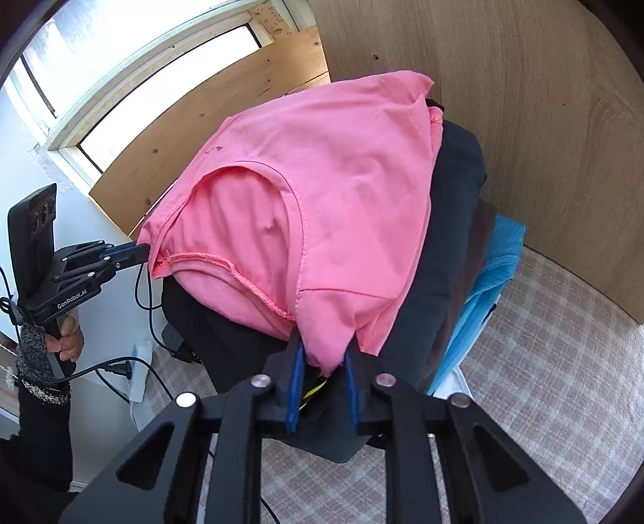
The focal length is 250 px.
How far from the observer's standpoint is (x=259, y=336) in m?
0.153

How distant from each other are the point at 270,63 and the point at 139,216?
297 mm

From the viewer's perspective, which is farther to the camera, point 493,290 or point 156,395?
point 156,395

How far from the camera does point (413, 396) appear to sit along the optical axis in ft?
0.212

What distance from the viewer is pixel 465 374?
0.219 m

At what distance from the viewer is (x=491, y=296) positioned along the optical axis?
0.686 ft

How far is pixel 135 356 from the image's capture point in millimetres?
316

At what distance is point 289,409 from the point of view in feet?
0.219

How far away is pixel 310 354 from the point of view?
0.099 m

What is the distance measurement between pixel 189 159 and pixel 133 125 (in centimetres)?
14.1

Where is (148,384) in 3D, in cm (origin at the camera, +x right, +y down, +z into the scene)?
(-32.4, 21.5, 33.7)

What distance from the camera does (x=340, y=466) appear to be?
20.6 centimetres

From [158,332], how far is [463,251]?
0.458 m

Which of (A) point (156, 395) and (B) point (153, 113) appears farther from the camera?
(A) point (156, 395)

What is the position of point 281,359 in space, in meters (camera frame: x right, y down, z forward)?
(-0.016, 0.035, 0.090)

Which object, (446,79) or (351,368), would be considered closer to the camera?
(351,368)

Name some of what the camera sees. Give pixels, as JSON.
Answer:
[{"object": "checked tablecloth", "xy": [564, 363]}]

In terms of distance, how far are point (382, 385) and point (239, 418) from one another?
0.045 metres
